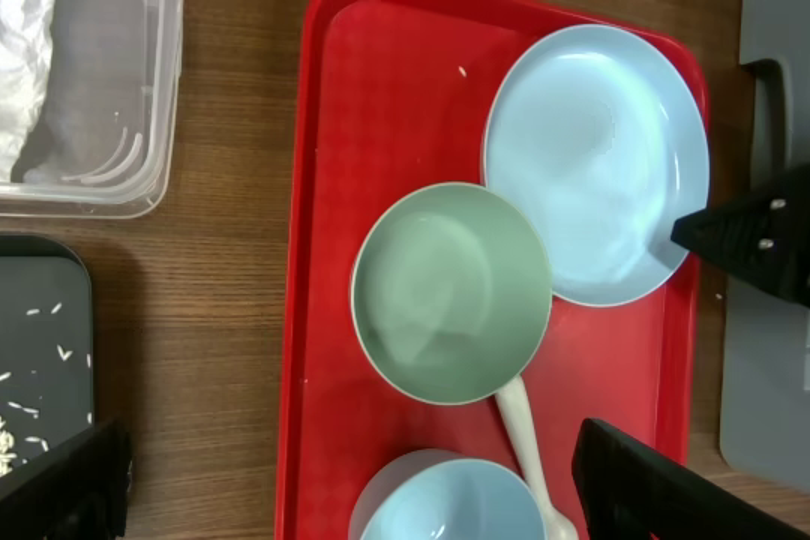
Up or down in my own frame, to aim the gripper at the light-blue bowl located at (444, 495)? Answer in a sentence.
In the gripper frame, the vertical direction toward the light-blue bowl located at (444, 495) is down.

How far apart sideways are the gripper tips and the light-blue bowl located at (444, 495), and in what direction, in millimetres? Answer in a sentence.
The left/right gap between the gripper fingers and the light-blue bowl located at (444, 495) measures 54 mm right.

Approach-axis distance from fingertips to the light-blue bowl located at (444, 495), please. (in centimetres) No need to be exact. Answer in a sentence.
In the gripper's forward direction, the gap from the tips to the light-blue bowl located at (444, 495) measures 14 cm.

